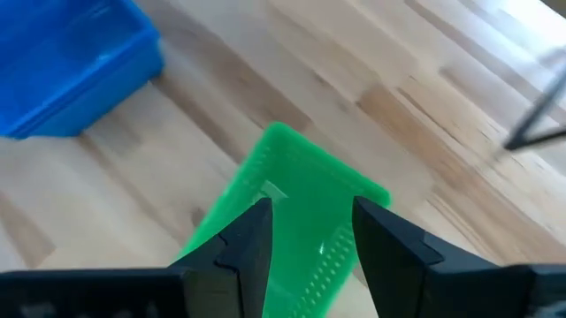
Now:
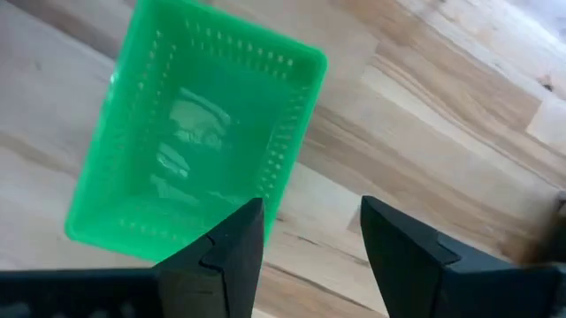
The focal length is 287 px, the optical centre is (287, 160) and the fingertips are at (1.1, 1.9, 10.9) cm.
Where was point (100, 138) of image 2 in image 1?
[210, 217]
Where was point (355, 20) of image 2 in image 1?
[419, 161]
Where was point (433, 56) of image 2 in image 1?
[485, 205]
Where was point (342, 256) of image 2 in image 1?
out of view
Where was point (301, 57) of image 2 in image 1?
[370, 190]
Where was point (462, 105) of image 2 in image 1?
[503, 248]
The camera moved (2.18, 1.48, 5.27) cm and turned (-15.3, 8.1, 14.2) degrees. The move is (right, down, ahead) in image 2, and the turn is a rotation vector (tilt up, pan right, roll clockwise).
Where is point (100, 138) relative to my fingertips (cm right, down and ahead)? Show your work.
Match in image 1: (210, 217)
Lens distortion: small
Without the rotation = (210, 217) rotated by (15.3, -8.1, -14.2) degrees = (175, 164)
Parallax in x = 175 − 100 = 75 px
Pixels from centre = 175 − 287 = -112 px
Depth = (focal length × move right − pixels from centre × move ahead) ÷ parallax = (287 × 2.18 − (-112) × 5.27) ÷ 75 = (625.66 − (-590.24)) ÷ 75 = 1215.9 ÷ 75 = 16.2 cm
Right of the camera ≈ -10.7 cm
Down from the camera ≈ -1.3 cm
From the fingertips = (right, down, depth) − fingertips = (-10.7, -1.3, 16.2) − (1.1, 1.9, 10.9) = (-11.8, -3.2, 5.3) cm
Would the fingertips close on that exact spot? no
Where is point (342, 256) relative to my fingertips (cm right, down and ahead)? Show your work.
Match in image 1: out of view, so can't triangulate
Estimated depth ≈ 26.3 cm
Right of the camera = (x − centre x) × depth ÷ focal length = (342 − 287) × 26.3 ÷ 287 = 5.0 cm
Down from the camera = (y − centre y) × depth ÷ focal length = (256 − 160) × 26.3 ÷ 287 = 8.8 cm
From the fingertips = (right, down, depth) − fingertips = (5.0, 8.8, 26.3) − (1.1, 1.9, 10.9) = (3.9, 6.9, 15.4) cm
Would the fingertips close on that exact spot? no
